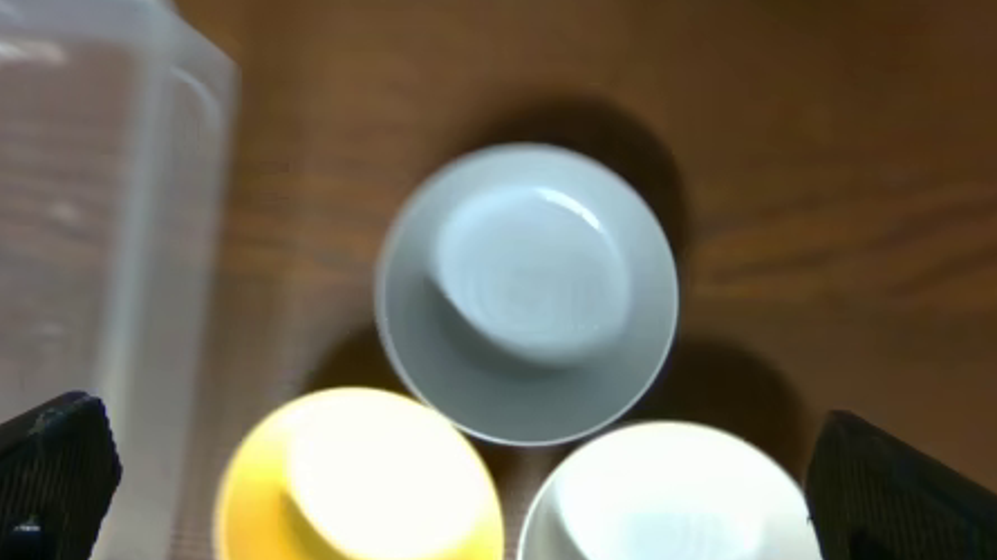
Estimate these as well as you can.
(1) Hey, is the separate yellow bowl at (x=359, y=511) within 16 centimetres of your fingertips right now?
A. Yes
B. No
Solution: B
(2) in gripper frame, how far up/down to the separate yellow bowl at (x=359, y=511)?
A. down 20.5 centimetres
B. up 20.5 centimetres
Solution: A
